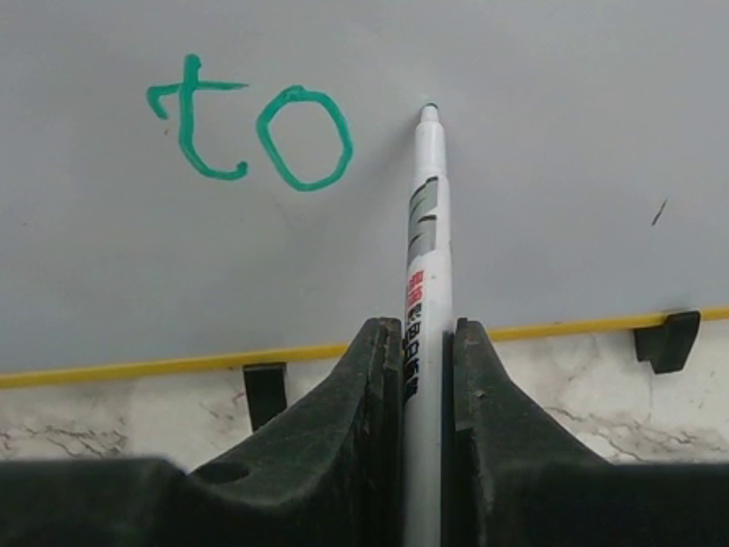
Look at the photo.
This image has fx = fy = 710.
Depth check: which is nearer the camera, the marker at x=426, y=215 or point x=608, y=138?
marker at x=426, y=215

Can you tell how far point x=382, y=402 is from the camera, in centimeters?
10.2

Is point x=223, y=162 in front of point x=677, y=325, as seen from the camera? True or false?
True

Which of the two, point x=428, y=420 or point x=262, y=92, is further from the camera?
point x=262, y=92

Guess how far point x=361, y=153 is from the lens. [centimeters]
20.2

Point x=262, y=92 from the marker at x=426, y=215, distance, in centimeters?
5.9

